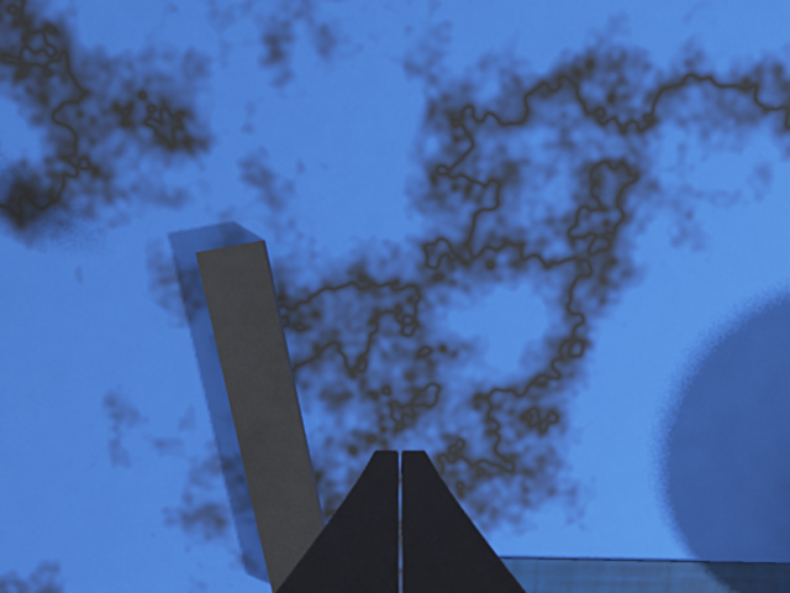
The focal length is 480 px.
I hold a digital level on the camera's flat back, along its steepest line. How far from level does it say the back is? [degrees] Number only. 6
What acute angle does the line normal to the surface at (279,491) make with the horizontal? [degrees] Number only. 90
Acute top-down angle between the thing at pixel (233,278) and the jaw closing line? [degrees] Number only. 80
